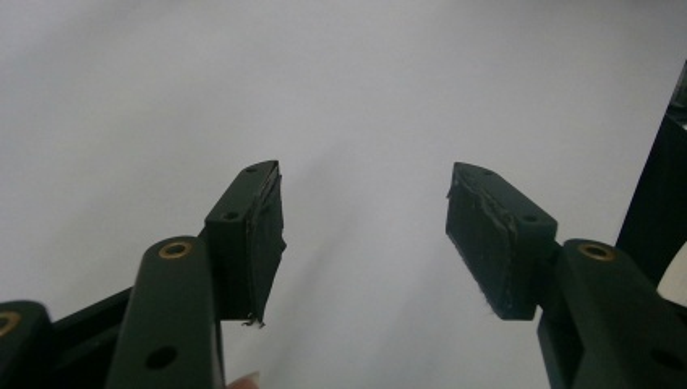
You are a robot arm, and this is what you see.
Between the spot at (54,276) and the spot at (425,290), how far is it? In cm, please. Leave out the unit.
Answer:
16.4
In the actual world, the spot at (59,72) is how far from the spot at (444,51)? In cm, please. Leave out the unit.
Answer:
21.7
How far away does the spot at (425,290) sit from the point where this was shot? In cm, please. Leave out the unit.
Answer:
17.2
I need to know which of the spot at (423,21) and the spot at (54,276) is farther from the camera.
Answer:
spot at (423,21)
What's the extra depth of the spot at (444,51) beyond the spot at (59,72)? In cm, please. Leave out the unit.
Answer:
5.0
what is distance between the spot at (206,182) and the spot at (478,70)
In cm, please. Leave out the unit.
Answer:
17.9
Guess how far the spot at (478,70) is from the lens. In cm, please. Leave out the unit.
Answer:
22.6
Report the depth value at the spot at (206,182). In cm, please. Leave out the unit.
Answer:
17.1
